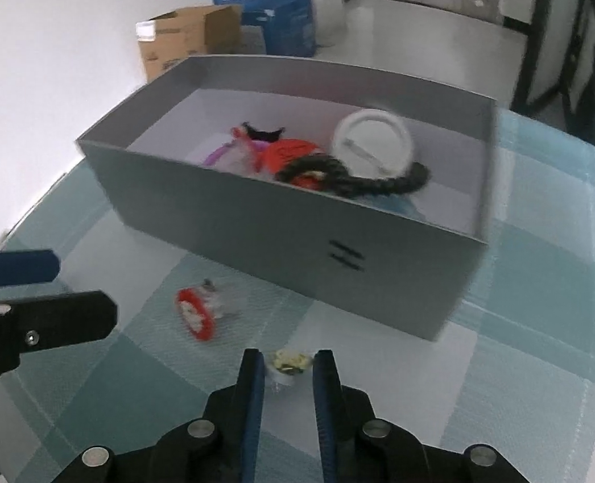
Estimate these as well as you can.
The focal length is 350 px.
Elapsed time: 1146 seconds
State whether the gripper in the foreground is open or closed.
Partly open, around a small item
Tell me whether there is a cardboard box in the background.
Yes, there is a brown cardboard box in the background.
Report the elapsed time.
The elapsed time is 1146 seconds.
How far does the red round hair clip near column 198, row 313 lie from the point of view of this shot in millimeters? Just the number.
133
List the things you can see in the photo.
I can see a grey open box holding small colourful items, a round white item and a black braided item, a small red and clear item on a checked tablecloth, a small pale yellow item between black gripper fingers, and brown and blue boxes in the background.
